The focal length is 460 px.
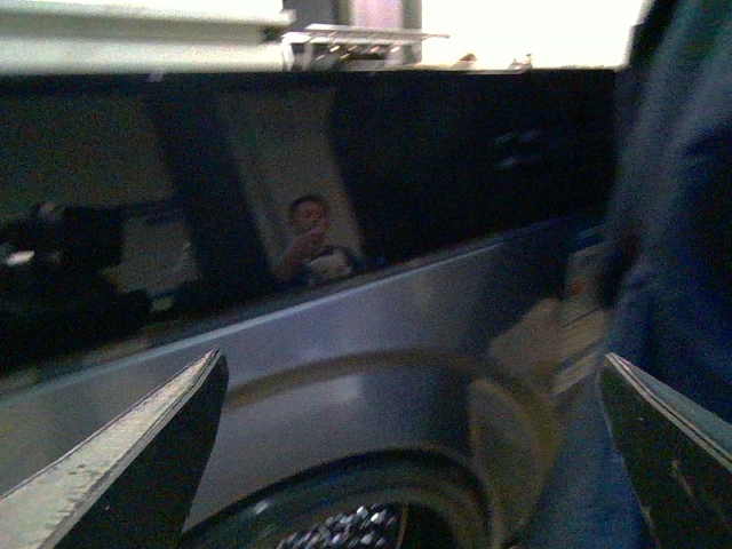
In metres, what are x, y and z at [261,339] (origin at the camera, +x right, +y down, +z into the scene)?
(-0.052, 0.029, 0.229)

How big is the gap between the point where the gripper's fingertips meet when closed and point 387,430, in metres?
0.212

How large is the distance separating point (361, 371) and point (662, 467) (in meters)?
0.197

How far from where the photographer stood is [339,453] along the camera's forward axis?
286 millimetres

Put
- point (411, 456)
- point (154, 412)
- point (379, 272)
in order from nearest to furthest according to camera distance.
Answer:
point (154, 412)
point (379, 272)
point (411, 456)

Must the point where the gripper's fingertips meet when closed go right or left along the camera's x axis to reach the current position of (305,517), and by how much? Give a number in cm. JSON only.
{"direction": "left", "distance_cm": 5.0}

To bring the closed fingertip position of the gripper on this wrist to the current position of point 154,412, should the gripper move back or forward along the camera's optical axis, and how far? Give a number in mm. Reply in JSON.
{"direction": "back", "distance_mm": 26}

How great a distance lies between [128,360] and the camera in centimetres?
19.8

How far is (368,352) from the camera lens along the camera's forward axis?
26.6 centimetres

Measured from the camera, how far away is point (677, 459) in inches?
3.02

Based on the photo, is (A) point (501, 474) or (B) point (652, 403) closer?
(B) point (652, 403)

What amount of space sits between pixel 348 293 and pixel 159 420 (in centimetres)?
17.6

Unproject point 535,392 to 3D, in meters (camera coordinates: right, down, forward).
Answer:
(0.135, 0.089, 0.361)

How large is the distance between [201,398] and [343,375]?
18.0cm

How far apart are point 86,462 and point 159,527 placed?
0.063 feet

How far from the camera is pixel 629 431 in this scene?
3.48 inches

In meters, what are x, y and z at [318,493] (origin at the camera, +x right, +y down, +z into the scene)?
(-0.031, 0.139, 0.298)

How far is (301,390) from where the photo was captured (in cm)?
25.2

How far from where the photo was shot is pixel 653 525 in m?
0.083

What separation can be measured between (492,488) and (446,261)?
0.212 metres

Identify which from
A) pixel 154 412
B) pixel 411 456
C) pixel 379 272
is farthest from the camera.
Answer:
pixel 411 456

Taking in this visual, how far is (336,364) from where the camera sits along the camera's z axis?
10.13 inches

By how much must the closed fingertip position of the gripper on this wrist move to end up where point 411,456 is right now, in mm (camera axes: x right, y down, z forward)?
(22, 106, 221)

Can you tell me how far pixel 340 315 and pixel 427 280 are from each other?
59 mm

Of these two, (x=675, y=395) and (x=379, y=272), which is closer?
(x=675, y=395)

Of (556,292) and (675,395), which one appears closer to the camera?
(675,395)

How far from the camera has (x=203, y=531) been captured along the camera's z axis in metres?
0.259
